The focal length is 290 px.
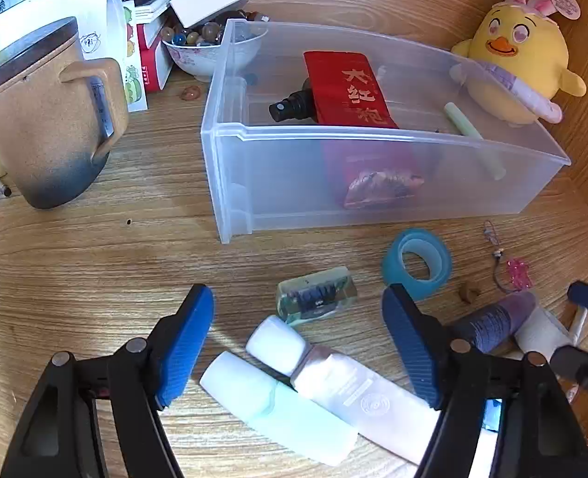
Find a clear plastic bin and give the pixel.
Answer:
(391, 189)

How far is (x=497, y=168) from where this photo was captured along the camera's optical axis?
135mm

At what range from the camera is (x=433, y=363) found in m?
0.07

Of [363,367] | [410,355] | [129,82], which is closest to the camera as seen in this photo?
[410,355]

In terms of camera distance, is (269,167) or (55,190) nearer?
(269,167)

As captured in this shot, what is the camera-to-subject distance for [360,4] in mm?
255

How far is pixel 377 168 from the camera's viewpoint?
0.411 ft

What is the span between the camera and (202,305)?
10.0 centimetres

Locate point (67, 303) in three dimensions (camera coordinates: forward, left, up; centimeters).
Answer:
(12.3, 13.0, -4.1)

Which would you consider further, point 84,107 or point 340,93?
point 340,93

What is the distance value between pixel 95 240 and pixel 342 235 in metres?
0.15

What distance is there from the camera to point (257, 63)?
210 mm

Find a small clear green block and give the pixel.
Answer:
[317,295]

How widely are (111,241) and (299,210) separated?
11.5 centimetres

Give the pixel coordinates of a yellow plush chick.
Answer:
[521, 63]

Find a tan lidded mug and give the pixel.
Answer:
(43, 114)

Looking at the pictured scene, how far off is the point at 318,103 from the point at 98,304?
0.19 m

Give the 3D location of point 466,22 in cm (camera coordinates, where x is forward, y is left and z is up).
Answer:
(26.9, -25.6, 31.3)

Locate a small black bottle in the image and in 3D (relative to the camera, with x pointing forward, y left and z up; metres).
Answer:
(294,105), at (0.187, 0.000, 0.095)

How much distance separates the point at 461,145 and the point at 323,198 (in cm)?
7.5

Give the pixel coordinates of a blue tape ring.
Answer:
(416,263)

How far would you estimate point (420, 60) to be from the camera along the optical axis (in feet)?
0.71

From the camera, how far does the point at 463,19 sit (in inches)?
10.46
